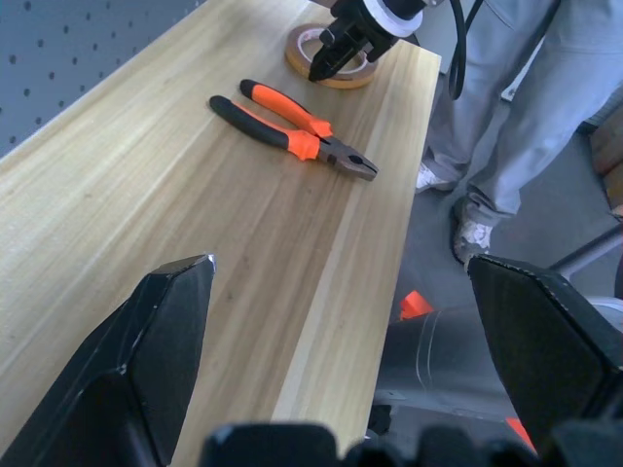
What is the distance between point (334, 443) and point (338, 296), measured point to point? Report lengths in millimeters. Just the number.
225
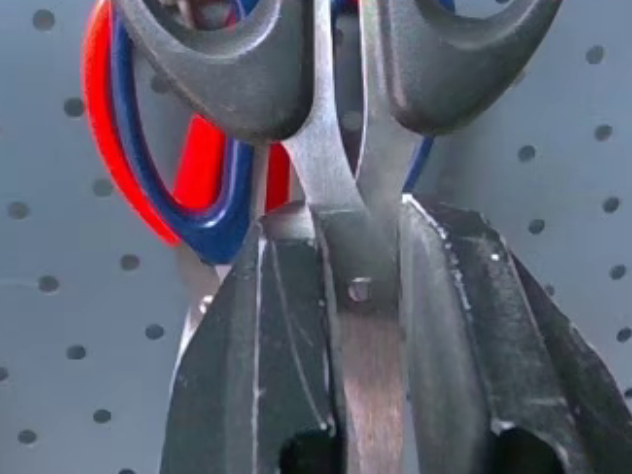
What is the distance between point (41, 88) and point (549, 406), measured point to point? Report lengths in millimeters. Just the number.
172
